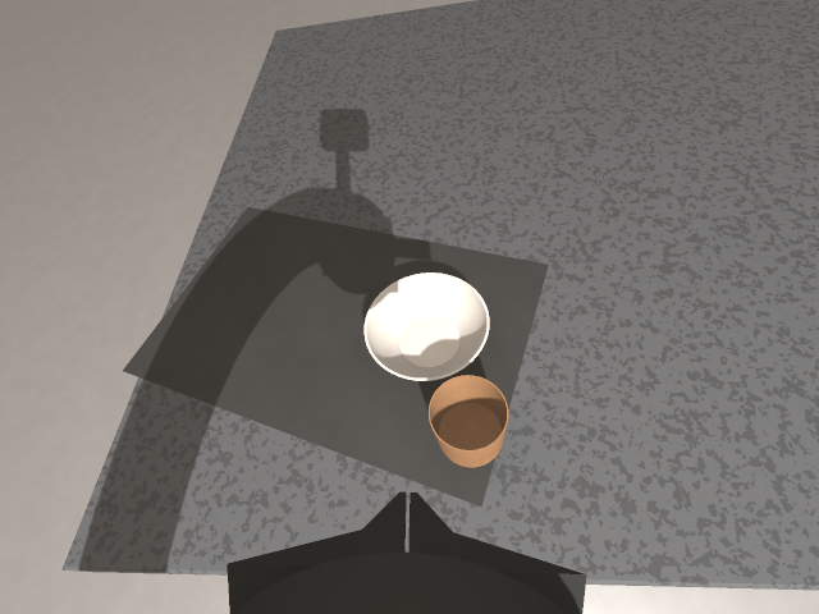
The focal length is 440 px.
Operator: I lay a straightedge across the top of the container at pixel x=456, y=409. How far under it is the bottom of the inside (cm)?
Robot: 5 cm
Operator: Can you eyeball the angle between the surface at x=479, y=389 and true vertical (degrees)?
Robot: 2°
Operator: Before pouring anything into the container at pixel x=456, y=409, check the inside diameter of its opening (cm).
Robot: 6 cm
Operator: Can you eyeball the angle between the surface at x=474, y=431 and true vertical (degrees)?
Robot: 90°
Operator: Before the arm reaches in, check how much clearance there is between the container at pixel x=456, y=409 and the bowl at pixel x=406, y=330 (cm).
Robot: 1 cm
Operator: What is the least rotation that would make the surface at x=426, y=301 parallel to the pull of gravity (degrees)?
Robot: 45°
